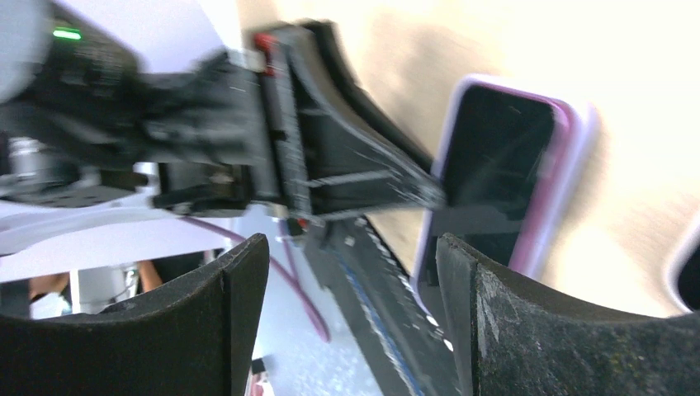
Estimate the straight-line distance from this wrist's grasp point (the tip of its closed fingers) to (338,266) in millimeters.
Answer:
225

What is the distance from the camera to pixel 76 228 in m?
0.352

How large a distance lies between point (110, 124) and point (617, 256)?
241 mm

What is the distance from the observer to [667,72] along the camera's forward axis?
127mm

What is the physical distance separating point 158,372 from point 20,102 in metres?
0.146

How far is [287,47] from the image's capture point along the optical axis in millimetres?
162

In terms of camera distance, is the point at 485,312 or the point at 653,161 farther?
the point at 653,161

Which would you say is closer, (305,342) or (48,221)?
(48,221)

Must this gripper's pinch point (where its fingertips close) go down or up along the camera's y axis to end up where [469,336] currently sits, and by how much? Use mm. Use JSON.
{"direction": "down", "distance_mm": 25}

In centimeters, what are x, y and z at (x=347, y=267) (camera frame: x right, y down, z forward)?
(-1.0, 6.3, 35.4)

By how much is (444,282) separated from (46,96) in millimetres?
180

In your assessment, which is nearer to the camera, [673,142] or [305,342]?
[673,142]

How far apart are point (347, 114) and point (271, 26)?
0.189ft

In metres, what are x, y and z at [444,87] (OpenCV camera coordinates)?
(0.054, -0.073, 0.222)

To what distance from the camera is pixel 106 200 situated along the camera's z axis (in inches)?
9.83

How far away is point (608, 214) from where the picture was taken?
0.487ft

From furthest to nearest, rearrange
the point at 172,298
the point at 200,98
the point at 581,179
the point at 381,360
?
the point at 381,360, the point at 200,98, the point at 581,179, the point at 172,298

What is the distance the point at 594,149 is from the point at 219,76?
0.601ft

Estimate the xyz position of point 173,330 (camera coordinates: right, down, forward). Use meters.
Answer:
(-0.037, 0.025, 0.071)

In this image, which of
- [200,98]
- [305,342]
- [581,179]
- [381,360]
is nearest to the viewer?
[581,179]

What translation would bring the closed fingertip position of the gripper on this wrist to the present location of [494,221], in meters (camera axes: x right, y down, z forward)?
(0.073, -0.006, 0.037)

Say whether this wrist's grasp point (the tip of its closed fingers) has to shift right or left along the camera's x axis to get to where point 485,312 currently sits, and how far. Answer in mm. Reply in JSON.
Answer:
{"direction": "right", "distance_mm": 36}

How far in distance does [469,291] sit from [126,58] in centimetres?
19.0

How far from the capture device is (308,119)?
0.186m

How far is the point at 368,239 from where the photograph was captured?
1.040ft

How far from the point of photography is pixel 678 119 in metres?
0.125

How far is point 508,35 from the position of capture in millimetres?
180
